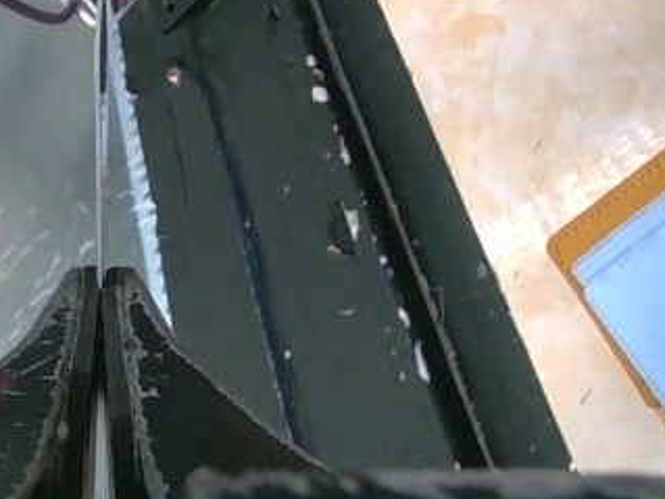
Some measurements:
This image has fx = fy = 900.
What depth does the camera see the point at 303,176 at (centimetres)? Approximately 39 centimetres.
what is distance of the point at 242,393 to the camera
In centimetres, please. 38 centimetres.
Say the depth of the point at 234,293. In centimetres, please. Close to 39 centimetres.
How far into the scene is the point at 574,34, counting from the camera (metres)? 0.32 metres, roughly.
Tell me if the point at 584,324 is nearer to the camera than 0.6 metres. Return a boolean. True
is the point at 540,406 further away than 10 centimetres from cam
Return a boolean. True
